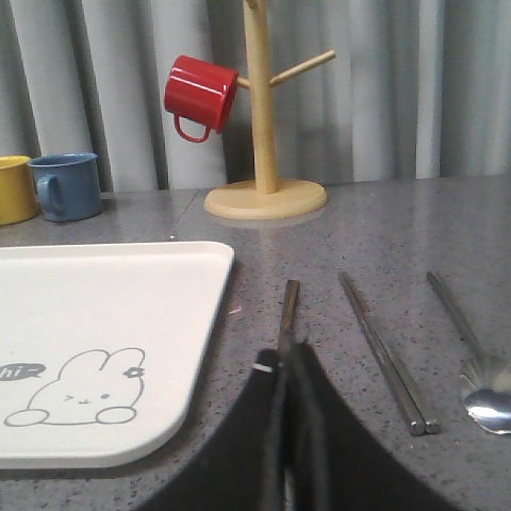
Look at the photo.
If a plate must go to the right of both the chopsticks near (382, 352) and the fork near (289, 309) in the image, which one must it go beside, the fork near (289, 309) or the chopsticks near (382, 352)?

the chopsticks

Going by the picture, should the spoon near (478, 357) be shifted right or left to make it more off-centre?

right

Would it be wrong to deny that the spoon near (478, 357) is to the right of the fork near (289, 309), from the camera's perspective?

yes

